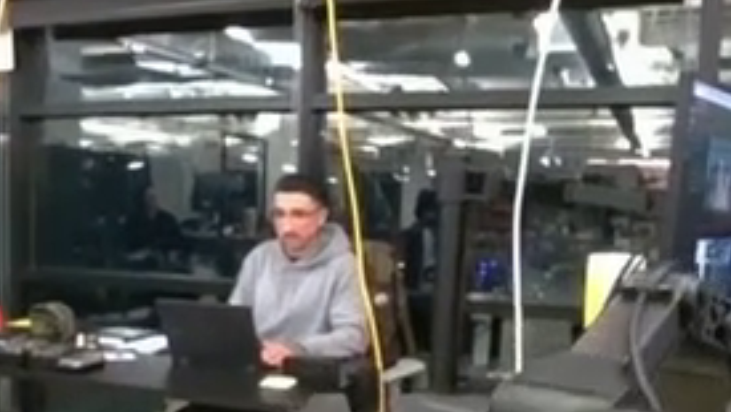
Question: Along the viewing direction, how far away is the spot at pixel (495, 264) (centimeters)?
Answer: That's 311.4 centimeters.

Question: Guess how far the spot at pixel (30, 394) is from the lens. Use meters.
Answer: About 4.054 meters from the camera.

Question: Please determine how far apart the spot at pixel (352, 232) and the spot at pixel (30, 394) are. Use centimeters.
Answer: Straight line: 204.7 centimeters.

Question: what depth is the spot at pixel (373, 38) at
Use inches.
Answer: Looks like 144.5 inches.

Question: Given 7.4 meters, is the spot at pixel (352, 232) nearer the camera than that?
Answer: yes

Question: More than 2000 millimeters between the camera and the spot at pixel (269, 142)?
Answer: yes

